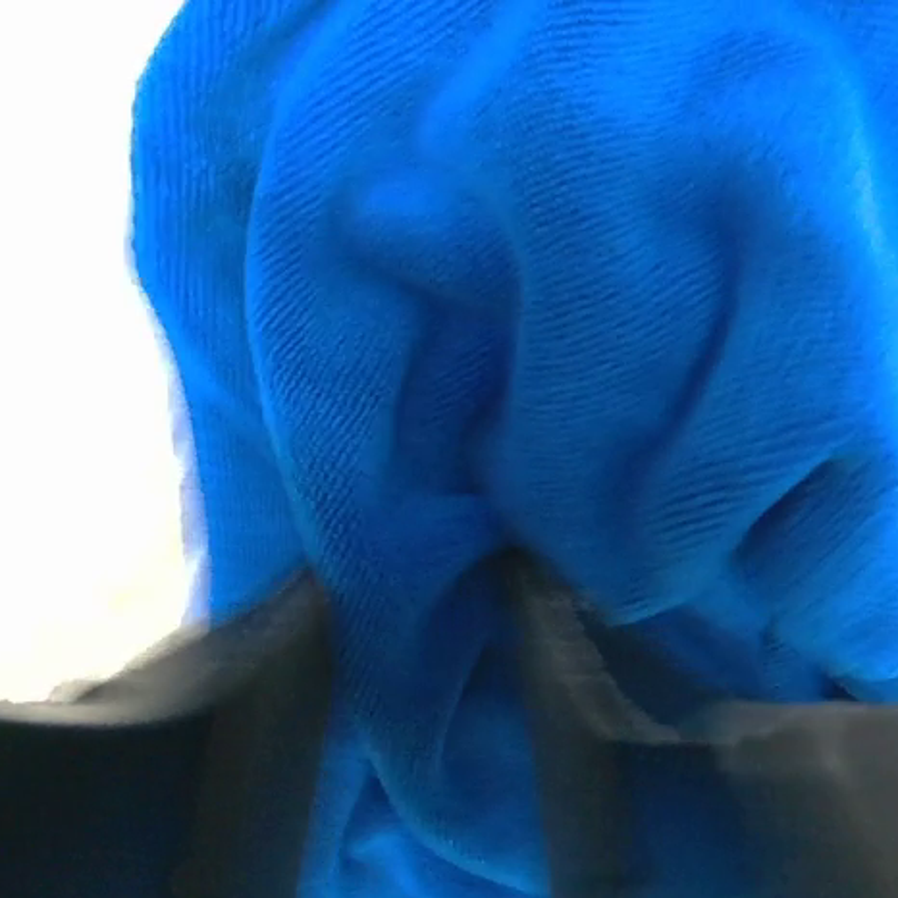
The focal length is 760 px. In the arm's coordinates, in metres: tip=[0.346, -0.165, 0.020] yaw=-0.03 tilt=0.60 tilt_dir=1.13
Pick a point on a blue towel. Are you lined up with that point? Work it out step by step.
Blue towel: pixel (669, 297)
Going straight down, the gripper lands at: (429, 556)
Error right in the picture ~ 0.034 m
Error up in the picture ~ 0.053 m
Picture right, in the arm's axes = (cos(yaw), sin(yaw)) = (cos(-0.03), sin(-0.03)) = (1.000, -0.030)
Picture up, in the arm's axes = (-sin(yaw), cos(yaw)) = (0.030, 1.000)
Move = error right * picture right + error up * picture up = 0.034 * (1.000, -0.030) + 0.053 * (0.030, 1.000) = (0.036, 0.052) m
Target = tip + move = (0.346, -0.165) + (0.036, 0.052) = (0.382, -0.113) m
Distance to move = sqrt(0.036**2 + 0.052**2) = 0.063 m
Lined up (within 0.02 m)? 0.063 >= 0.02, so no
